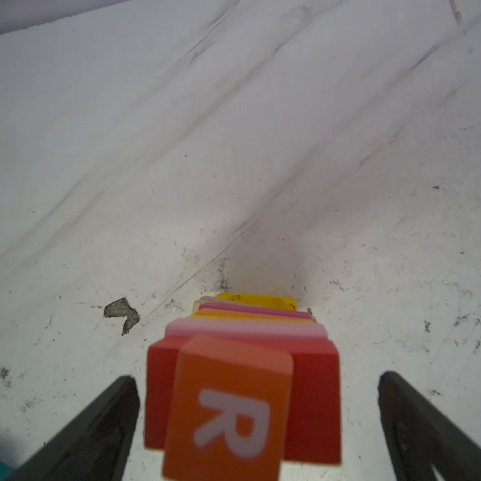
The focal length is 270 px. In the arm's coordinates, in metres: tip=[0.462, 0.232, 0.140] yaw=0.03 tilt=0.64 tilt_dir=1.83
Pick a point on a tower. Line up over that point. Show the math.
Tower: at (316, 374)
Spot straight below the gripper: (251, 387)
Error right in the picture: about 0.021 m
Error up in the picture: about 0.009 m
Picture right, in the arm's axes = (cos(yaw), sin(yaw)) = (cos(0.03), sin(0.03)) = (1.000, 0.030)
Picture up, in the arm's axes = (-sin(yaw), cos(yaw)) = (-0.030, 1.000)
Move = error right * picture right + error up * picture up = 0.021 * (1.000, 0.030) + 0.009 * (-0.030, 1.000) = (0.021, 0.010) m
New position = tip + move = (0.462, 0.232) + (0.021, 0.010) = (0.483, 0.242) m
Distance to move = sqrt(0.021^2 + 0.010^2) = 0.023 m
Lined up to begin with (within 0.02 m)? 0.023 >= 0.02, so no
